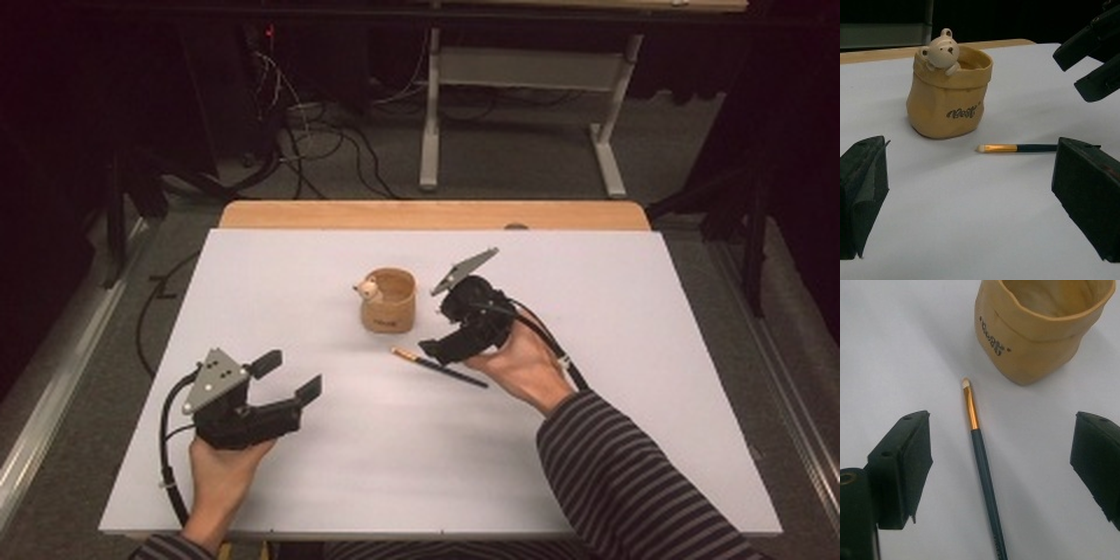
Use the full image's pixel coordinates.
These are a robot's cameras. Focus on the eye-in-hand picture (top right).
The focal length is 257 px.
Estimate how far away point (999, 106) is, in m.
0.345
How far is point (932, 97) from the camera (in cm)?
24.1
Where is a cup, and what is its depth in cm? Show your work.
Position in the image: (949, 93)
Edges: (913, 79), (985, 91)
Size in pixels = sqrt((985 - 913)^2 + (91 - 79)^2) = 73 px
True size ≈ 7.3 cm
Depth = focal length * true size / size in pixels = 257 * 7.3 / 73 = 25.7 cm
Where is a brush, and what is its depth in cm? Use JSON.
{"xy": [1025, 147], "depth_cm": 27.0}
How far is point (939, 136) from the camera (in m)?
0.264
